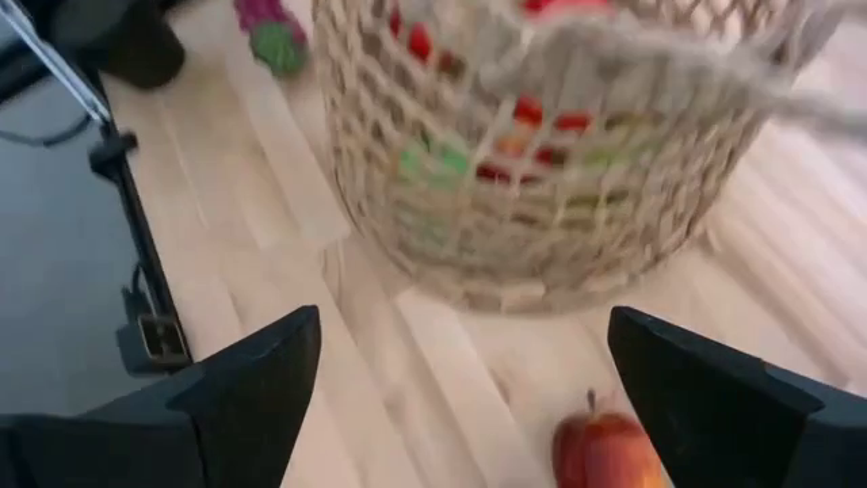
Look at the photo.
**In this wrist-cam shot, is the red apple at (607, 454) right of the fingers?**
yes

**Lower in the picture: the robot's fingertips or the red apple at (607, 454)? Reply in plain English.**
In the picture, the red apple at (607, 454) appears lower than the robot's fingertips.

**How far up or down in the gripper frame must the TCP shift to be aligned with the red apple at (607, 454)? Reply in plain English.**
Relative to where the jaws point in the wrist view, the red apple at (607, 454) is 165 mm down.

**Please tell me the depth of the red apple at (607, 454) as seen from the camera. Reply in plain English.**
The red apple at (607, 454) sits 276 mm from the camera.

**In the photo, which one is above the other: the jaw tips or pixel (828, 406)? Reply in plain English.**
In the photo, the jaw tips are above pixel (828, 406).

